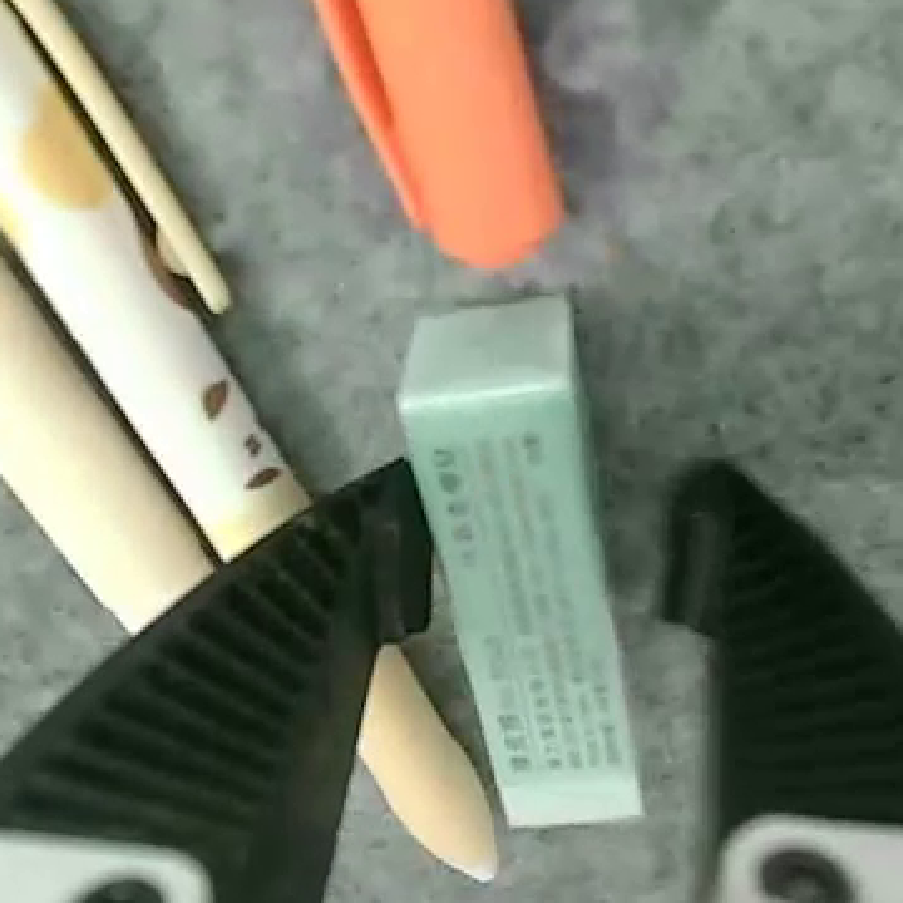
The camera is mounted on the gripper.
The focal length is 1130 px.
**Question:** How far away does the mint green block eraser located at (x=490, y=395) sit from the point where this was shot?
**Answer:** 3.9 inches from the camera.

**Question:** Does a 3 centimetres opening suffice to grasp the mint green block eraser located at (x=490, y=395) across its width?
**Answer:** yes

